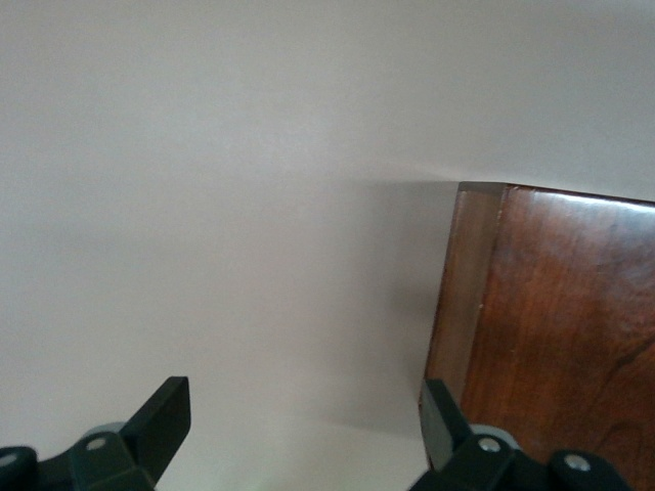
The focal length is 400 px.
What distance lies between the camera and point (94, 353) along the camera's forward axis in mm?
661

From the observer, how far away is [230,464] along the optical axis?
66.7cm

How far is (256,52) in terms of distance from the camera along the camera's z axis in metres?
0.55

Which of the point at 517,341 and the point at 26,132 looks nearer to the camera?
the point at 517,341

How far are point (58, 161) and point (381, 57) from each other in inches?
20.08

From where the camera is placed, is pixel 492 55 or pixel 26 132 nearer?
pixel 492 55

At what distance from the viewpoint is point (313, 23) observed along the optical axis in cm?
53.2

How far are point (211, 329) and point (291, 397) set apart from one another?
6.56 inches

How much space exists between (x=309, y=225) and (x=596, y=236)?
0.35 metres

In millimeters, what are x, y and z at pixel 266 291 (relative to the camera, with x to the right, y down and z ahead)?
(-98, 63, 606)

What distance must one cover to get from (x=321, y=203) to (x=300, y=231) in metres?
0.05

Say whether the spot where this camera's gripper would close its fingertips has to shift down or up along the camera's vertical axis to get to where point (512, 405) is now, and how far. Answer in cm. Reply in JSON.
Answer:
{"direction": "down", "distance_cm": 8.7}

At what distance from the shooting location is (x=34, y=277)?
649 mm

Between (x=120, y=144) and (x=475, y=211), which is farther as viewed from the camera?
(x=120, y=144)

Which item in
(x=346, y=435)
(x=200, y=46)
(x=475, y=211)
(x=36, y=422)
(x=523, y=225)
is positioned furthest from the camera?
(x=36, y=422)

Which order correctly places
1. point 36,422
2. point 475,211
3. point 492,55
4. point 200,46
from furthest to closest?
point 36,422, point 200,46, point 492,55, point 475,211

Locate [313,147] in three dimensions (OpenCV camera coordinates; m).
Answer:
(-0.024, -0.144, 0.561)

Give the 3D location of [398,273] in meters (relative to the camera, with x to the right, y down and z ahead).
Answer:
(0.098, 0.034, 0.577)

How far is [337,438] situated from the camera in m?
0.64

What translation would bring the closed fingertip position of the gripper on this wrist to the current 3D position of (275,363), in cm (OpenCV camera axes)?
(-7.6, 11.7, 46.0)

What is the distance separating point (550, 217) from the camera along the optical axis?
13.50 inches

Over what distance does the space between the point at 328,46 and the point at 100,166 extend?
0.38m

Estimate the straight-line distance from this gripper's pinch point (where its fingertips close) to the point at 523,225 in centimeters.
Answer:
26.9

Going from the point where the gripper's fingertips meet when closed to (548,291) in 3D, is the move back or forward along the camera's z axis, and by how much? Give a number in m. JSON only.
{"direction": "forward", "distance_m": 0.190}

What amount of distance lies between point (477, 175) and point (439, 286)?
0.16 meters

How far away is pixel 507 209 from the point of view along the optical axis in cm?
34.6

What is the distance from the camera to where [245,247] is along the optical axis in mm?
598
